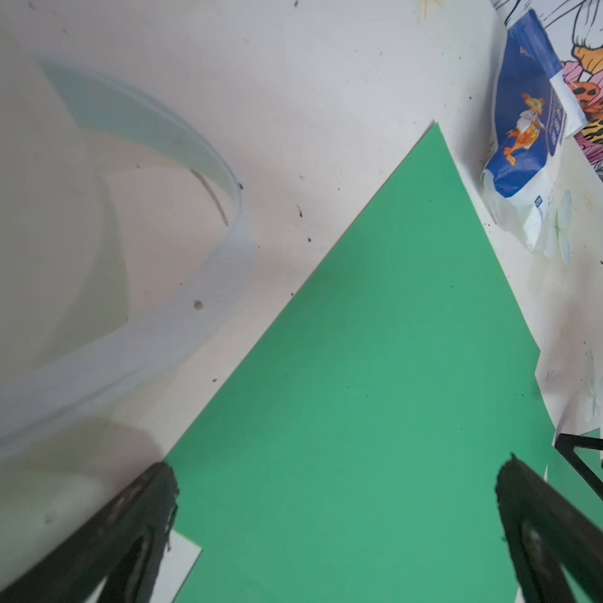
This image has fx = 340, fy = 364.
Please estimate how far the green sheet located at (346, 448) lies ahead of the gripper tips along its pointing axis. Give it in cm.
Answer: In the gripper's forward direction, the gap from the tips to the green sheet located at (346, 448) measures 3.7 cm.
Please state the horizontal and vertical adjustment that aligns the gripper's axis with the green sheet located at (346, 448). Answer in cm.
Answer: To line the gripper up with the green sheet located at (346, 448) in its own frame, it should move 0.2 cm right and 3.1 cm down.
